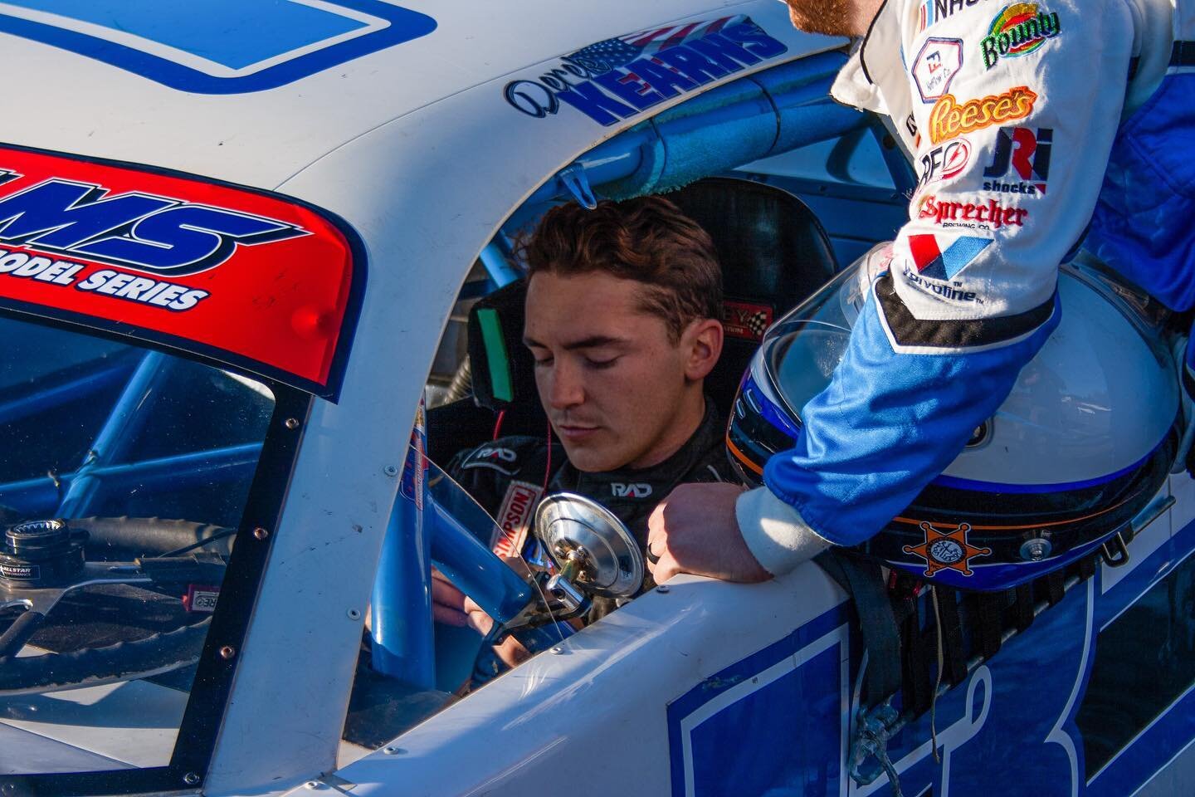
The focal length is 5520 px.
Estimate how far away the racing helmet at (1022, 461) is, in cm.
434.2
